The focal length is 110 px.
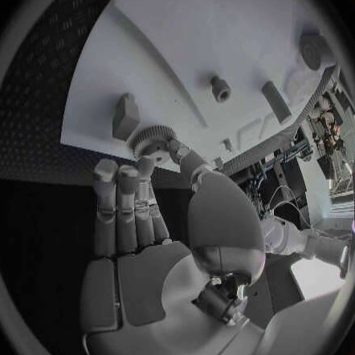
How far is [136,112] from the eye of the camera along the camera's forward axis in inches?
2.76

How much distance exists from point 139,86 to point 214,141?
0.521ft

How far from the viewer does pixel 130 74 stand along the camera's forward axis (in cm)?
5.9

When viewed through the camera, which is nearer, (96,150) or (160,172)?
(96,150)

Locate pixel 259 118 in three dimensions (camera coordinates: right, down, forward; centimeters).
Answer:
(15.6, -8.9, 16.0)

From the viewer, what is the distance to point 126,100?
0.214 ft

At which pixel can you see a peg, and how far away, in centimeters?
[220, 87], 6.4 centimeters

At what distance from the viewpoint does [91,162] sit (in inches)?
4.89

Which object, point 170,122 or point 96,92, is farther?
point 170,122

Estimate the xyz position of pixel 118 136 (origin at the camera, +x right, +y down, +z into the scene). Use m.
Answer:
(-0.044, -0.025, 0.072)

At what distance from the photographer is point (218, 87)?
2.55 inches

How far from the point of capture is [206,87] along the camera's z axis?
0.248 feet

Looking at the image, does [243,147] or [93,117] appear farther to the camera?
[243,147]

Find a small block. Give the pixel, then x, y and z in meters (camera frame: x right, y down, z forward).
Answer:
[127,113], at (-0.032, -0.034, 0.061)

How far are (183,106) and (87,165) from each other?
0.485 feet

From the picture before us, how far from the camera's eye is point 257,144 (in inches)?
11.35

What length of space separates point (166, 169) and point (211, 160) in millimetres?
123

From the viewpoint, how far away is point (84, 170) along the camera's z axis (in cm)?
13.1
